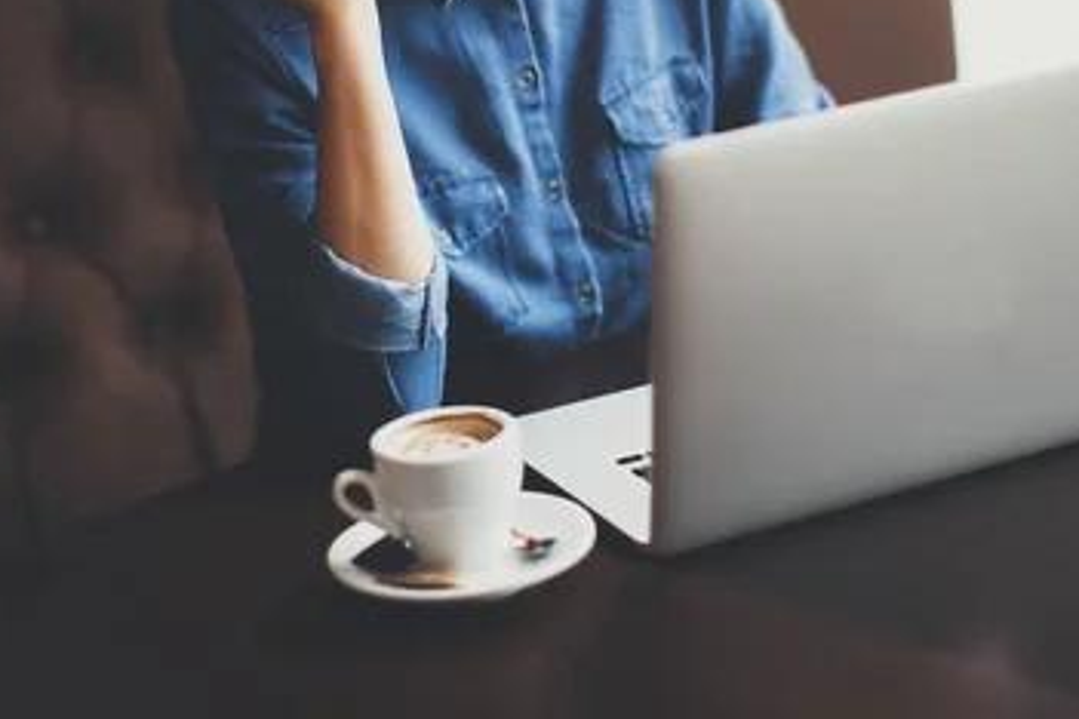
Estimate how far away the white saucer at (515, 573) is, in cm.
87.5
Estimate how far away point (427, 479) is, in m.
0.859
